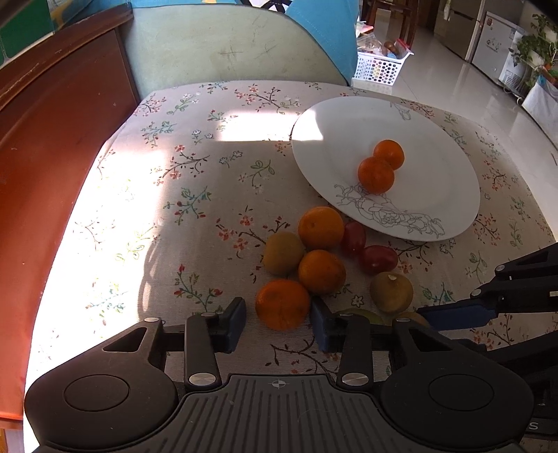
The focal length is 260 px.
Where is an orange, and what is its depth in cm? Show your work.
Location: (322, 274)
Edge pixels: (298, 272), (345, 272)
Span in pixels = 345 − 298 = 47 px
Physical span ≈ 3.1 cm
Depth = focal length × physical span ÷ span in pixels = 260 × 3.1 ÷ 47 = 17.1 cm
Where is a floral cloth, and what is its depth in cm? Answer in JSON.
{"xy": [183, 199], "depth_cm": 21.6}
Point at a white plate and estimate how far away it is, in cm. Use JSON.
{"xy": [432, 200], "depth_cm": 21.4}
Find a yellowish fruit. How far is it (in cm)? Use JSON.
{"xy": [390, 288], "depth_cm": 15.2}
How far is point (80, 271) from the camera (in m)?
0.17
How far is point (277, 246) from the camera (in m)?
0.17
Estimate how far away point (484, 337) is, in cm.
14.9
